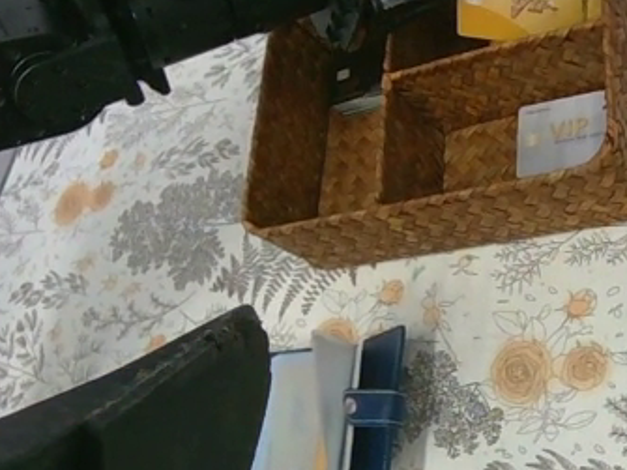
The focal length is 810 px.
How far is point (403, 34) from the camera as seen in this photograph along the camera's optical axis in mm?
552

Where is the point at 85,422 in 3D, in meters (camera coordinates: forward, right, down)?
(0.099, -0.025, 0.021)

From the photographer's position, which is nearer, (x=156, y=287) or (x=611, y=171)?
(x=611, y=171)

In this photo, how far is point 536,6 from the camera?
506 mm

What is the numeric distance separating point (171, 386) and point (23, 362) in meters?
0.71

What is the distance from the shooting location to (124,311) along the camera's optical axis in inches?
28.59

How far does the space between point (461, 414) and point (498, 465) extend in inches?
1.62

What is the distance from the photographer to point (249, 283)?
649 millimetres

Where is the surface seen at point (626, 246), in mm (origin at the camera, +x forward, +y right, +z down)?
(465, 189, 7)

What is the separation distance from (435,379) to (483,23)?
229 millimetres

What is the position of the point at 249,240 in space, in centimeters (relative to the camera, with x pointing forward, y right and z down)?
(66.7, -4.6, 0.4)

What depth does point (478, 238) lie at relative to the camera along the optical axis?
0.51 meters

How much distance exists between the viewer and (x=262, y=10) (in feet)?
1.50

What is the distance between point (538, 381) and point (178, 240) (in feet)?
1.16

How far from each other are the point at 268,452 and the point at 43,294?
1.081 ft

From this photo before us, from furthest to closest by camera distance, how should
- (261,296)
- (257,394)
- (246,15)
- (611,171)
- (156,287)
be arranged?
(156,287) > (261,296) > (246,15) > (611,171) > (257,394)

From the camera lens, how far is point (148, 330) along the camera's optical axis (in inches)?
27.59

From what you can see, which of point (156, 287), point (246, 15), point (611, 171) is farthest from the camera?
point (156, 287)

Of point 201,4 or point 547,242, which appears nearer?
point 201,4

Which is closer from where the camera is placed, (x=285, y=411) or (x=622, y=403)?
(x=622, y=403)

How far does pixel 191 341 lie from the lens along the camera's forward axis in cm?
13.0

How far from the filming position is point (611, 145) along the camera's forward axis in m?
0.41

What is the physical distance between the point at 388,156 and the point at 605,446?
8.72 inches
